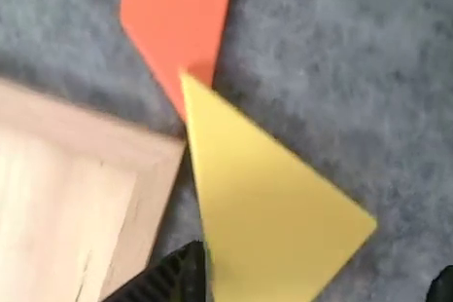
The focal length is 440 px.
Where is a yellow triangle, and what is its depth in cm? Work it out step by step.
Pixel: (283, 230)
Edge pixels: (204, 231), (359, 208)
Apparent size = sqrt((359 - 204)**2 + (231 - 208)**2) = 157 px
Physical size ~ 4.3 cm
Depth = focal length * physical size / apparent size = 440 * 4.3 / 157 = 12.1 cm
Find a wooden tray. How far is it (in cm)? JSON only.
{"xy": [43, 191], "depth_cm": 13.0}
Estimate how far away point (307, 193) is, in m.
0.120
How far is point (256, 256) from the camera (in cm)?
12.3
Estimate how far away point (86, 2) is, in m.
0.120
